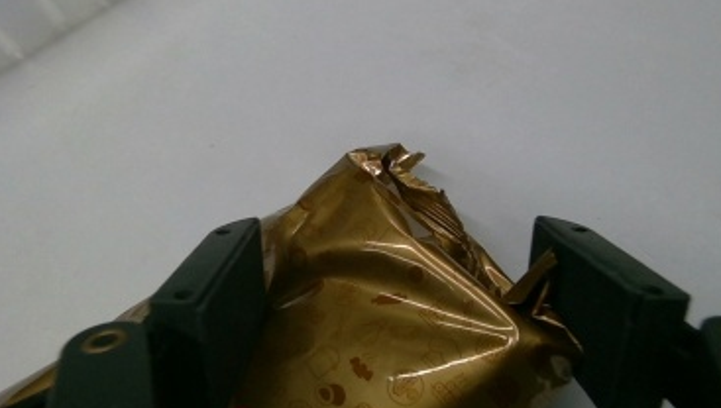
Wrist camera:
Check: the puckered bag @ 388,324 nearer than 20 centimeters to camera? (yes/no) Yes
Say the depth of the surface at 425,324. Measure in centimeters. 7.5 centimeters
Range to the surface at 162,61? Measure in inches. 7.6 inches
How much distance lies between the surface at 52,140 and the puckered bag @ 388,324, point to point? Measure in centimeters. 17.1 centimeters
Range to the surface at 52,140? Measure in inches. 6.9 inches
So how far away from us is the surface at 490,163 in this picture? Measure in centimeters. 13.9 centimeters
